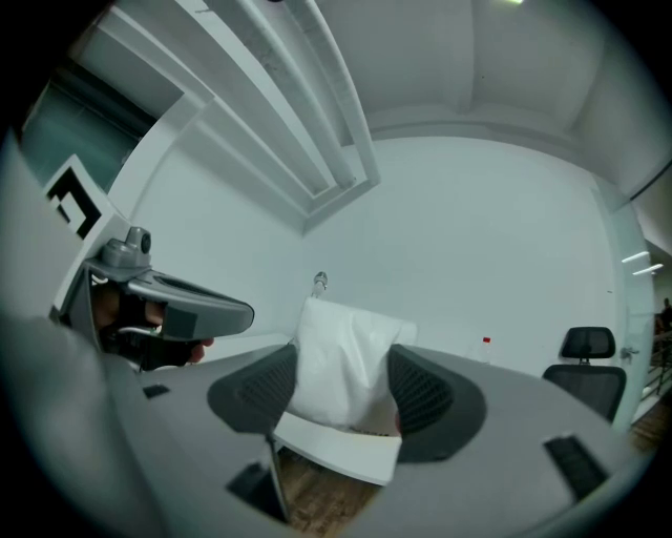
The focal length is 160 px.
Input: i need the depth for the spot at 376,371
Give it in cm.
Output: 8.6 cm
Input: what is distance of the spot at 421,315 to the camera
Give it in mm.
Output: 728 mm
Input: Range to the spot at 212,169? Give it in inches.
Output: 21.8 in
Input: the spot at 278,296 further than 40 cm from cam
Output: Yes
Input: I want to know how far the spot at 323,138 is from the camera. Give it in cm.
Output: 73.5 cm
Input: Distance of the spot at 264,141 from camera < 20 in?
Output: No
